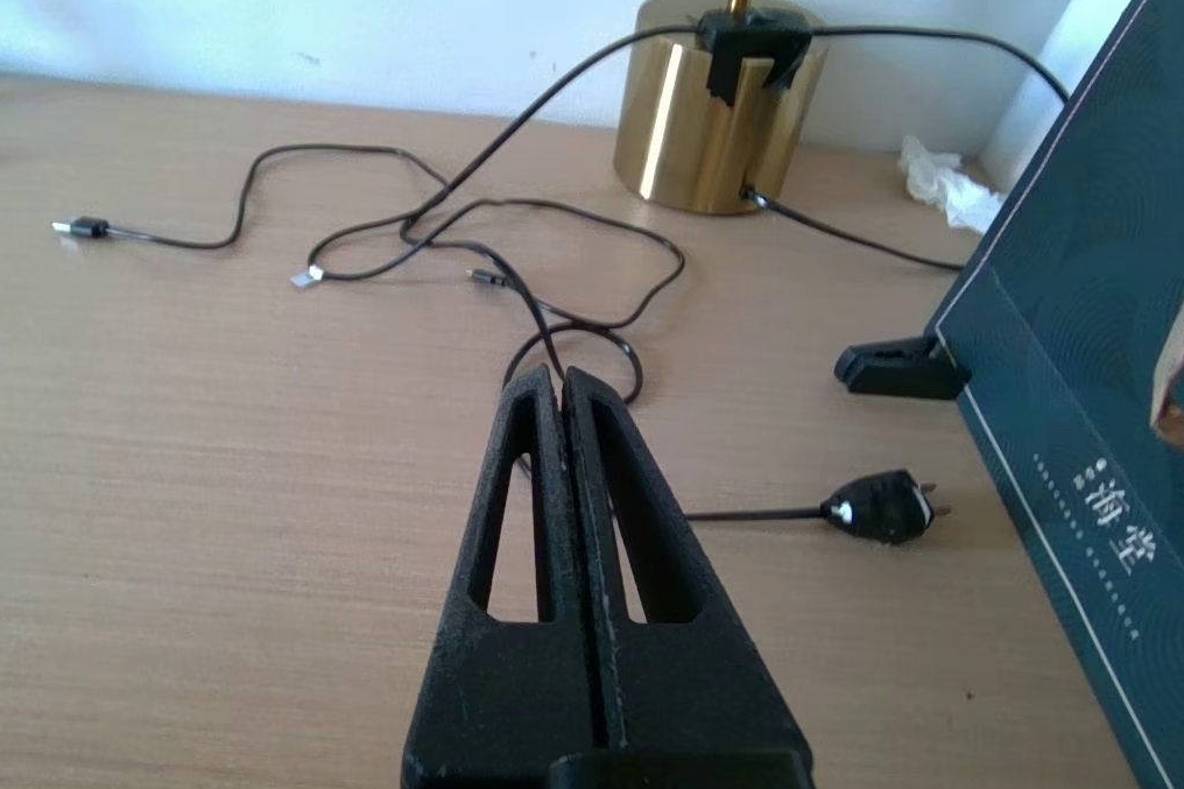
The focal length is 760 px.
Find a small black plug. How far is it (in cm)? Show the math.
Pixel: (878, 509)
Edges: (834, 526), (926, 495)
Apparent span = sqrt((926 - 834)^2 + (526 - 495)^2) = 97 px
Actual span: about 4.6 cm
Distance = focal length * actual span / apparent span = 760 * 4.6 / 97 = 36.0 cm
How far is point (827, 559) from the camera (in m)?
0.335
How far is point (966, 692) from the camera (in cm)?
29.6
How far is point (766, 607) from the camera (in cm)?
31.6
